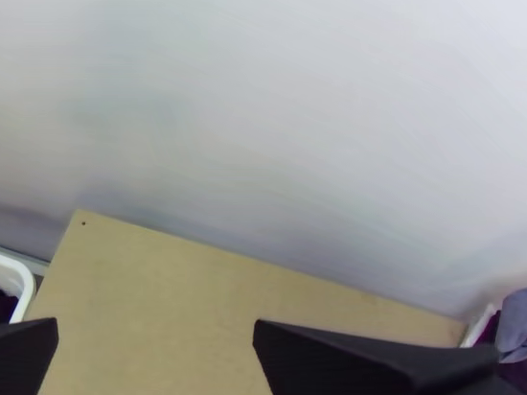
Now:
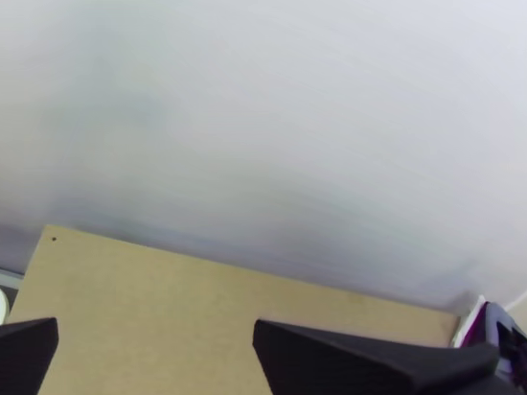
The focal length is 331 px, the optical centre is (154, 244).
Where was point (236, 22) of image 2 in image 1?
[269, 27]
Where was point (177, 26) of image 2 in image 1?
[214, 27]
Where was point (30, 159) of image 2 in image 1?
[62, 146]
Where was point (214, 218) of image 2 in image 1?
[237, 212]
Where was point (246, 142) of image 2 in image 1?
[273, 140]
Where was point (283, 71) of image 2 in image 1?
[311, 75]
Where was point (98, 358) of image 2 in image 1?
[121, 340]
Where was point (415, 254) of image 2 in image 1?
[427, 259]
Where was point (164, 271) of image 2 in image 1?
[188, 261]
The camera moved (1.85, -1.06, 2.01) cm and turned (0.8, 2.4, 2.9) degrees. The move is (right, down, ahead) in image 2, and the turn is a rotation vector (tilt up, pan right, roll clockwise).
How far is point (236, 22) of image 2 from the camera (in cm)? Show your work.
Match in image 1: (269, 27)
Lens distortion: too large to triangulate
Depth by eye: about 30.0 cm
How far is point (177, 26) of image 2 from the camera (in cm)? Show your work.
Match in image 1: (214, 27)
Lens distortion: too large to triangulate
Depth by eye: about 31.5 cm
